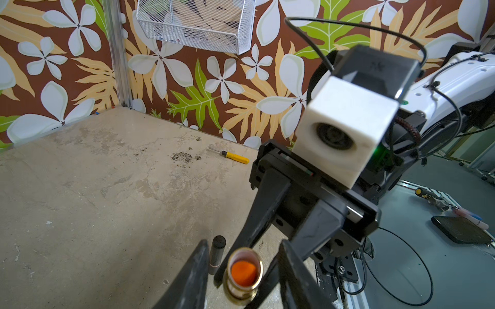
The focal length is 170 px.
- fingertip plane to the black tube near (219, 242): 0.107 m
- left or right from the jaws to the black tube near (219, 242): Left
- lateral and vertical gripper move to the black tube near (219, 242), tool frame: Left 0.039 m and down 0.137 m
